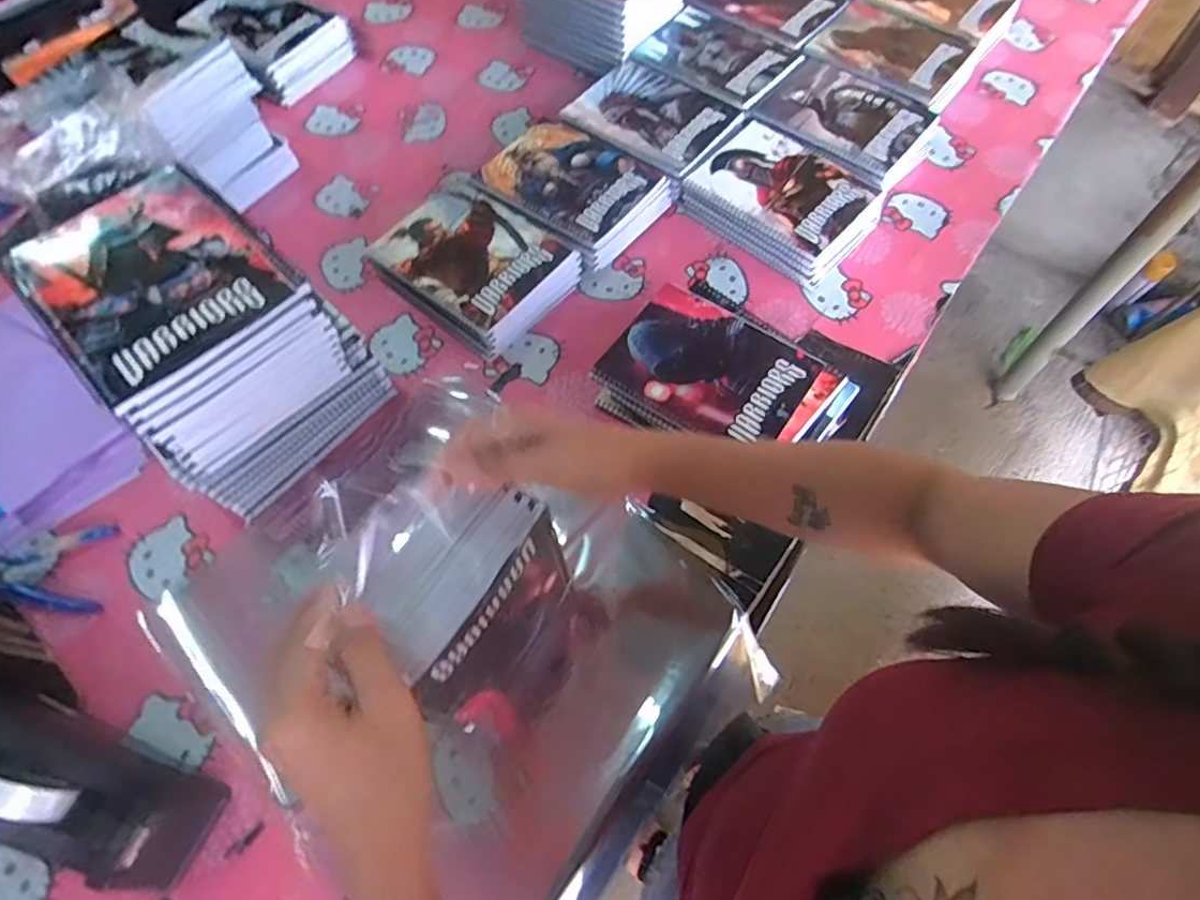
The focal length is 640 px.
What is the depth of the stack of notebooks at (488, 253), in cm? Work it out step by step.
Endpoints: (406, 214), (545, 315)
True span ≈ 20.5 cm
Span in the image = sqrt((545 - 406)^2 + (315 - 214)^2) = 172 px
Depth = focal length * true span / span in the image = 640 * 20.5 / 172 = 76.3 cm
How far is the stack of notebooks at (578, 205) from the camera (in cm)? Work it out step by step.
Endpoints: (516, 137), (643, 233)
True span ≈ 20.4 cm
Span in the image = sqrt((643 - 516)^2 + (233 - 137)^2) = 159 px
Depth = focal length * true span / span in the image = 640 * 20.4 / 159 = 82.1 cm
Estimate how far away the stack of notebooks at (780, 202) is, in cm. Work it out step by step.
Endpoints: (710, 157), (855, 248)
True span ≈ 21.8 cm
Span in the image = sqrt((855 - 710)^2 + (248 - 157)^2) = 171 px
Depth = focal length * true span / span in the image = 640 * 21.8 / 171 = 81.6 cm
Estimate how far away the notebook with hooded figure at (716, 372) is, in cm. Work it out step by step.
Endpoints: (624, 329), (798, 431)
True span ≈ 20.8 cm
Span in the image = sqrt((798 - 624)^2 + (431 - 329)^2) = 202 px
Depth = focal length * true span / span in the image = 640 * 20.8 / 202 = 65.9 cm
